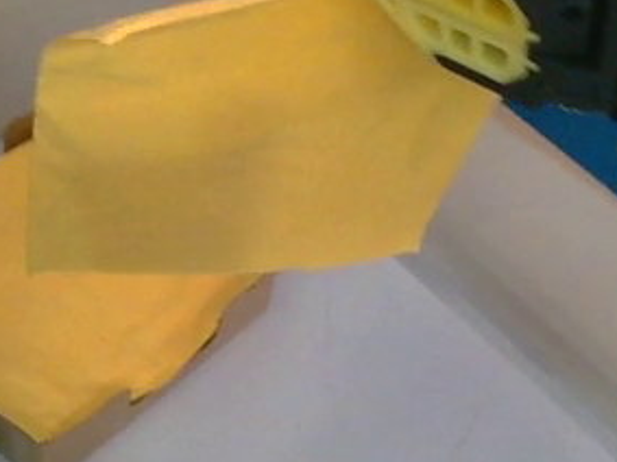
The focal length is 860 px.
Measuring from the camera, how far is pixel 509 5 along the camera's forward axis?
233mm

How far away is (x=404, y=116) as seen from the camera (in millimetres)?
326

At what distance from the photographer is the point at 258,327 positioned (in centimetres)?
61.3

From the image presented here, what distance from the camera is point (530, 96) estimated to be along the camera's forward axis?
0.26 metres

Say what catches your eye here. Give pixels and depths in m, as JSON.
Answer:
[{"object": "yellow napkin", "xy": [238, 129], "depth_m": 0.316}]

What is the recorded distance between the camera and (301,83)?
307mm

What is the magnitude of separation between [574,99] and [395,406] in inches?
15.14

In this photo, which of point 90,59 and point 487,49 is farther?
point 90,59

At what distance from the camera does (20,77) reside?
67.7cm

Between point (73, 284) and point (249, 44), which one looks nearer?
point (249, 44)

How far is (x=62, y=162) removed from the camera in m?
0.31

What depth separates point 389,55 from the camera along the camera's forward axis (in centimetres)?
30.2

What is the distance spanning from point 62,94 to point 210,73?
0.05 metres

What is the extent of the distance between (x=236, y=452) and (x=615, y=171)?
32.4 centimetres

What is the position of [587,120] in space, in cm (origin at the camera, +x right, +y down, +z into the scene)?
(19.5, -7.6, 59.9)

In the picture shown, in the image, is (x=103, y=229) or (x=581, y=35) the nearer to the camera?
(x=581, y=35)

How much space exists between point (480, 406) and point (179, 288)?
0.23 m

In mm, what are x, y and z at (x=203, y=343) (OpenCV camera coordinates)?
(-67, 73, 553)
